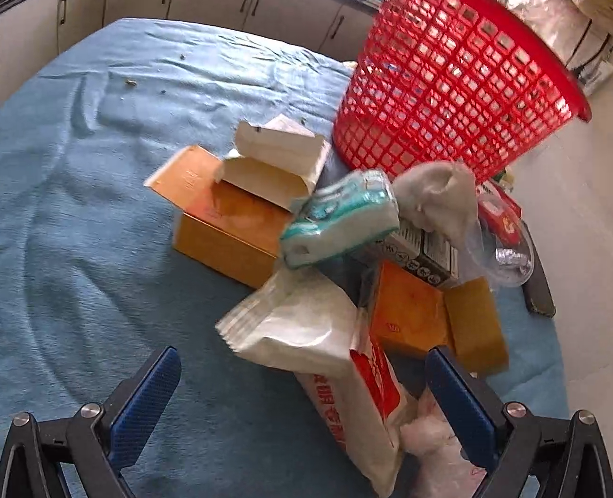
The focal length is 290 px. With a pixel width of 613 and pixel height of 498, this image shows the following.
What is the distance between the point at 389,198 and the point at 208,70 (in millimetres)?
260

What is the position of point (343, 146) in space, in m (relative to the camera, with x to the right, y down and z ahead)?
(0.032, -0.090, 0.241)

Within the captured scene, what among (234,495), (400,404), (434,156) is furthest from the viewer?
(434,156)

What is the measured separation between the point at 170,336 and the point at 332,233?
0.089 meters

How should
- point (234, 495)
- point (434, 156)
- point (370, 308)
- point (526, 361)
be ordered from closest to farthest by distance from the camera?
1. point (234, 495)
2. point (370, 308)
3. point (434, 156)
4. point (526, 361)

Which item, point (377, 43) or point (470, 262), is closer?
point (377, 43)

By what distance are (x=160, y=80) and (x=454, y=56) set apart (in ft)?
0.821

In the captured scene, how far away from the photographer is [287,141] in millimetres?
144

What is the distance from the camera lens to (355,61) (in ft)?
3.753

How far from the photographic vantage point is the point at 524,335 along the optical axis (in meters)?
0.236

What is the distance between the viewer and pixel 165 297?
0.130 meters

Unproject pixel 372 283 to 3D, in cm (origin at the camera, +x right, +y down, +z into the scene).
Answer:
(3.7, 1.9, 15.9)

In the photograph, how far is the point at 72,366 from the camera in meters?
0.092

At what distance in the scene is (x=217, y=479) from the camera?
0.307ft

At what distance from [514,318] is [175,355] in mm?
309

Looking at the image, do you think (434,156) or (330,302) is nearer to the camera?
(330,302)

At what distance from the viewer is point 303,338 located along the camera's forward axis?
0.335ft

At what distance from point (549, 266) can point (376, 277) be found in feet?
1.652

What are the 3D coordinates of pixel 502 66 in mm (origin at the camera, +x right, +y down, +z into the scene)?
(113, -108, 114)

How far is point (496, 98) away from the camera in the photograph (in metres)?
0.132

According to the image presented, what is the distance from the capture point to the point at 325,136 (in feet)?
0.853

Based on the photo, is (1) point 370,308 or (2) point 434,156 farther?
(2) point 434,156

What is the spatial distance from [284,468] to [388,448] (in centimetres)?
5.0
